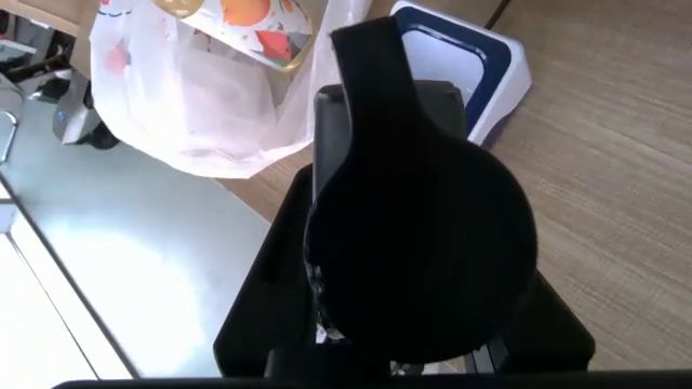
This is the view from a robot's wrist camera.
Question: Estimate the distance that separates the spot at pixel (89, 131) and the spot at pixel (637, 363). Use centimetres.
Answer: 195.7 centimetres

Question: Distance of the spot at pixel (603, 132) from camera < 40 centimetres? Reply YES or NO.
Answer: YES

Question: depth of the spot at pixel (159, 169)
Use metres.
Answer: 1.783 metres

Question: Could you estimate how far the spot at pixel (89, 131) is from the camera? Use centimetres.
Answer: 158.6 centimetres

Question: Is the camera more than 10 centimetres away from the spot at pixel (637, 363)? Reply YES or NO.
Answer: YES

